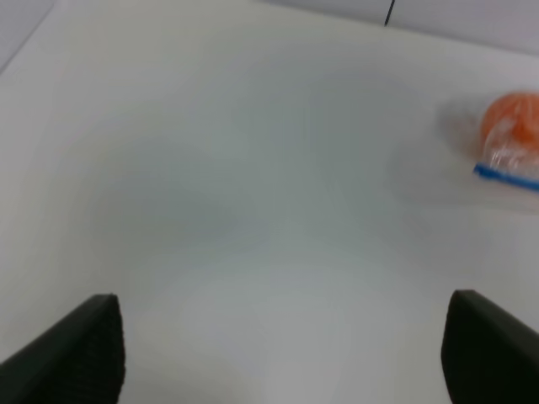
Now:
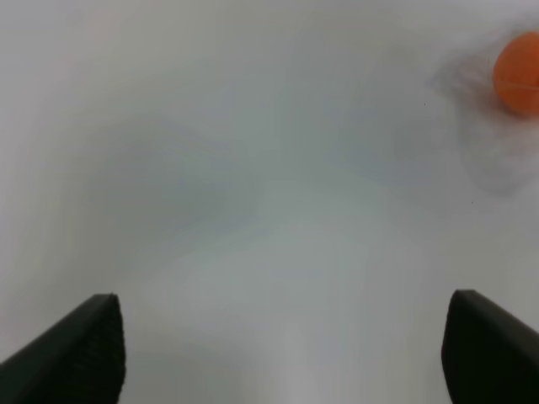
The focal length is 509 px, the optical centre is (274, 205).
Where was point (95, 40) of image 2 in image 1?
[127, 72]
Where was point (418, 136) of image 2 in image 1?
[424, 201]
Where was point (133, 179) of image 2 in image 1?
[145, 208]
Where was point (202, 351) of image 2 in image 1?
[189, 387]
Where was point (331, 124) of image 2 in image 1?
[341, 179]
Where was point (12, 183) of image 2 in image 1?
[28, 198]
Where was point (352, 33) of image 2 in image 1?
[371, 95]
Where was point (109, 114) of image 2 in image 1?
[131, 143]
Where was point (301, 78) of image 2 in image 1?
[317, 131]
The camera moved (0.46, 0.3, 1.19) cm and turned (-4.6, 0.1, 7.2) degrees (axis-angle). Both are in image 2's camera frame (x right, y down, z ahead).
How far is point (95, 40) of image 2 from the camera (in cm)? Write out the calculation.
In image 1: (127, 72)
Lens distortion: small
With the camera's turn undone = (127, 72) rotated by (4.6, -0.1, -7.2) degrees = (104, 48)
Disparity in x = 104 - 95 = 9 px, too small to triangulate
Depth by eye ≈ 53.7 cm
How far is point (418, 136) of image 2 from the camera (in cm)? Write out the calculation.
In image 1: (424, 201)
Lens distortion: small
With the camera's turn undone = (424, 201) rotated by (4.6, -0.1, -7.2) degrees = (420, 141)
Disparity in y = 141 - 136 = 5 px, too small to triangulate
Depth by eye ≈ 46.7 cm
